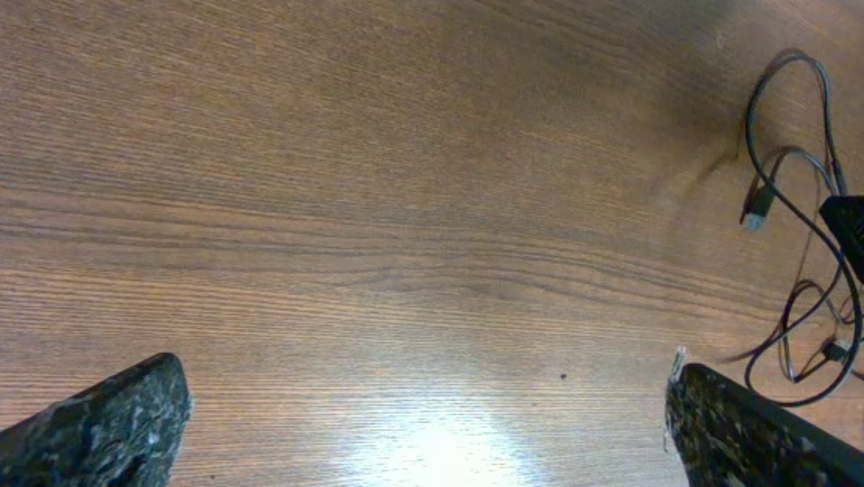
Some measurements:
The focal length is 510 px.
| gripper advance to level with the small plug at (760, 205) | 13.0 in |
| the small plug at (760, 205) sideways distance from gripper | right 11.1 in |
